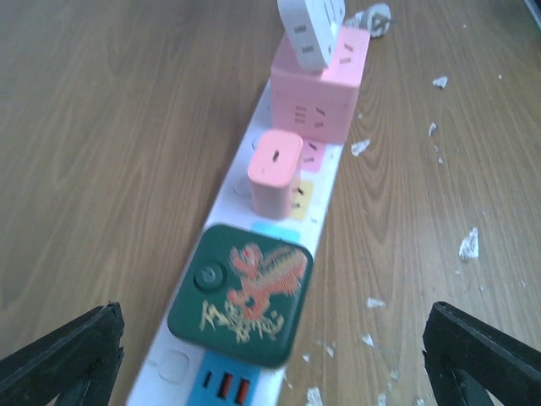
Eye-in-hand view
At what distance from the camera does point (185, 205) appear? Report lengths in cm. 27.2 centimeters
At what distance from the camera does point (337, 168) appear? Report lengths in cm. 25.7 centimeters
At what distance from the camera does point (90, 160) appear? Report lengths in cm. 30.0 centimeters
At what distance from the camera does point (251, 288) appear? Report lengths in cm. 14.6 centimeters
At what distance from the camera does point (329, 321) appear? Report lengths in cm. 22.3 centimeters
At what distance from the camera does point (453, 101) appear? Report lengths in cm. 31.3 centimeters
